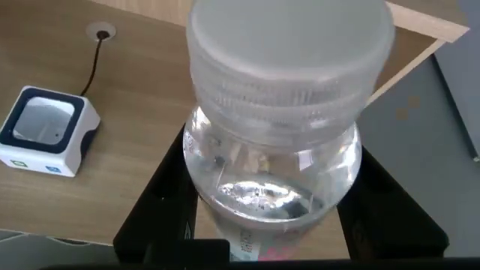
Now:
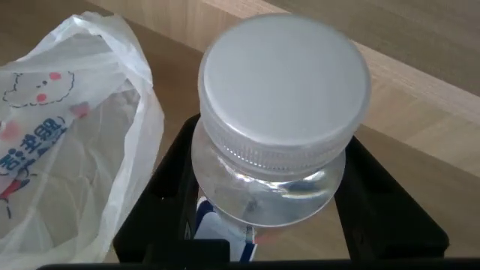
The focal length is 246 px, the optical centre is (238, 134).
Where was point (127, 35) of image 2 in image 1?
out of view
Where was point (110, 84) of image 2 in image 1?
out of view
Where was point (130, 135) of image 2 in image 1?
out of view
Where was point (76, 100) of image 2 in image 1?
out of view
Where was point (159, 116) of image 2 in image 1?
out of view
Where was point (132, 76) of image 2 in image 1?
out of view
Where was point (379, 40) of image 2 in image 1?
out of view
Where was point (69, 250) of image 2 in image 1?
out of view
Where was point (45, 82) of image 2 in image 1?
out of view
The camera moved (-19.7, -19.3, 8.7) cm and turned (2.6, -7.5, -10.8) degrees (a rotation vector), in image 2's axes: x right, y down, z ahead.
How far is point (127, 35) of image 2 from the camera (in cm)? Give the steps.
Match in image 1: out of view, so can't triangulate
Estimated depth ≈ 30.1 cm
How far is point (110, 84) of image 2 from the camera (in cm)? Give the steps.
Match in image 1: out of view, so can't triangulate
Estimated depth ≈ 40.9 cm
